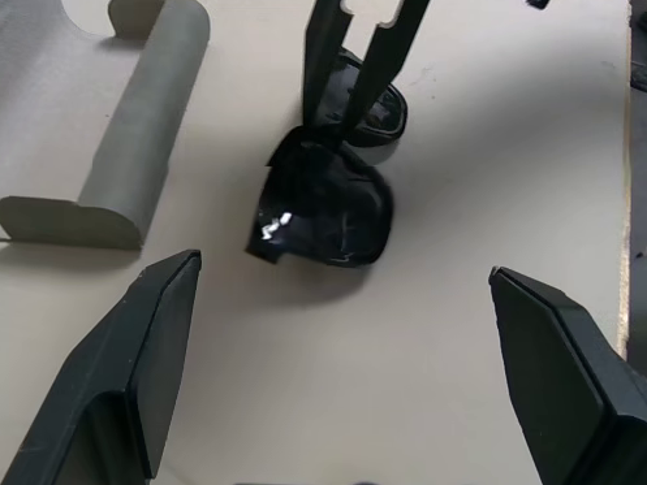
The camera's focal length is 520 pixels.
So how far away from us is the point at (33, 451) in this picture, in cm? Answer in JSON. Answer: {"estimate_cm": 6.6}
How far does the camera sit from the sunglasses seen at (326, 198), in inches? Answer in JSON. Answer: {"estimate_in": 8.5}
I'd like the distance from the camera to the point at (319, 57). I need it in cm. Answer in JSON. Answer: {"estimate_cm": 21.9}
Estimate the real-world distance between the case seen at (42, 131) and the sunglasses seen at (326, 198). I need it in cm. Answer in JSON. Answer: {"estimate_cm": 14.9}
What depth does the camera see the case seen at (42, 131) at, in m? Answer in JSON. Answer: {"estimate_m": 0.248}
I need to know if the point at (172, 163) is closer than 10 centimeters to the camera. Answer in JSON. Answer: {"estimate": false}
